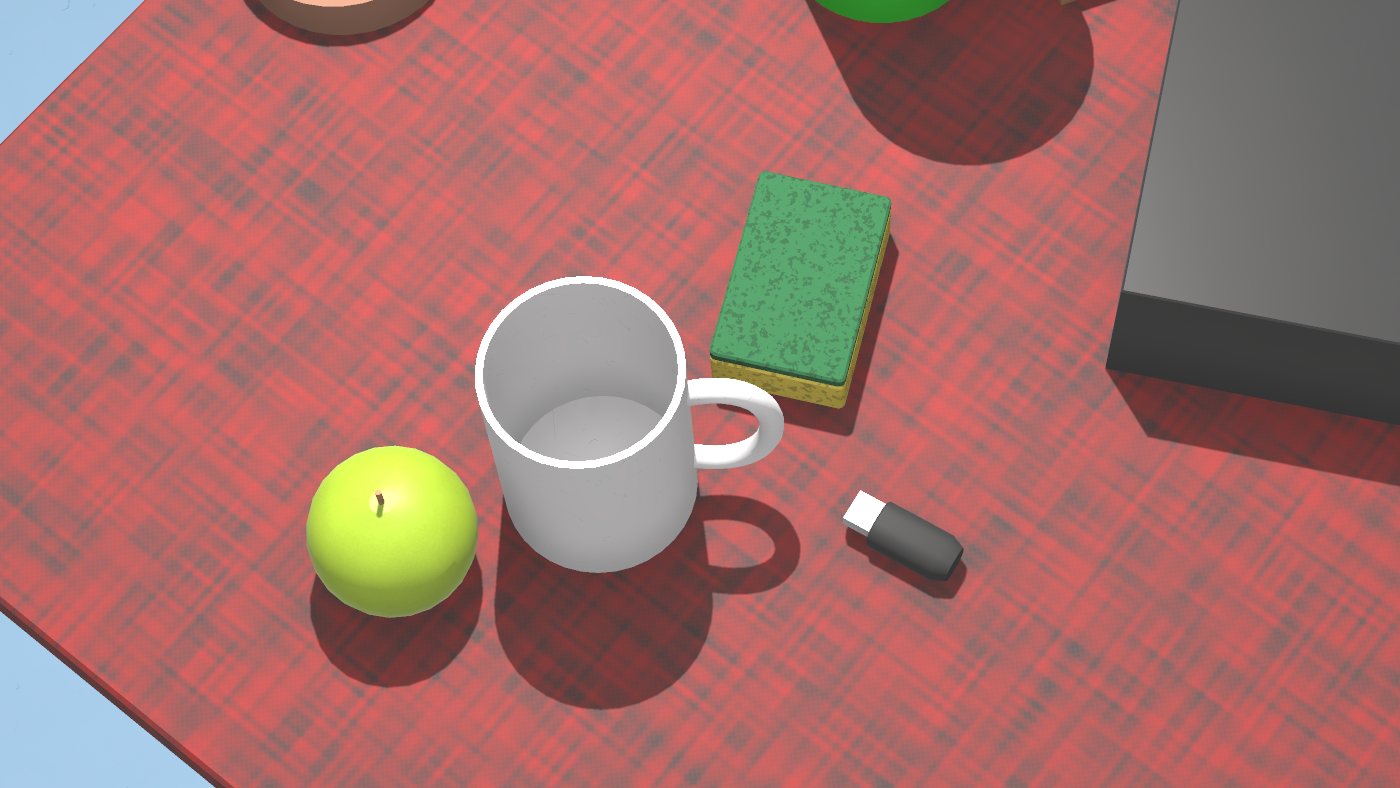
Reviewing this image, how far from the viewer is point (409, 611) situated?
1.170 meters

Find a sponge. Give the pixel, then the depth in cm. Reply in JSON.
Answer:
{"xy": [801, 288], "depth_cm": 122.2}

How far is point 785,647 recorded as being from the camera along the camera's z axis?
3.901 feet

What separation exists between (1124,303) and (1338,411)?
11.3 centimetres

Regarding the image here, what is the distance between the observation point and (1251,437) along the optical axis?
1.218 metres

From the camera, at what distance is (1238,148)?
1190 millimetres

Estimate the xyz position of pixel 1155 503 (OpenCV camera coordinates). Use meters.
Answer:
(0.187, 0.045, 1.208)

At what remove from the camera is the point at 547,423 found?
1229 millimetres

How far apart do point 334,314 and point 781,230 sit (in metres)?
0.195

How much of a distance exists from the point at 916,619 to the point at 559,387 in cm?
17.5

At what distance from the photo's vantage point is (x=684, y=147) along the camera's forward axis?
4.216ft

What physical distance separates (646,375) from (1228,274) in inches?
9.34

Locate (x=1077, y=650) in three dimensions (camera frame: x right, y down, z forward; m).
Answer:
(0.152, 0.103, 1.184)

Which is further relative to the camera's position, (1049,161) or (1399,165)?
(1049,161)

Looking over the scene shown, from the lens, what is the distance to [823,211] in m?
1.237

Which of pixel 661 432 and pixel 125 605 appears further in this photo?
pixel 125 605

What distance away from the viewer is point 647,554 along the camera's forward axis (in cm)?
120.1
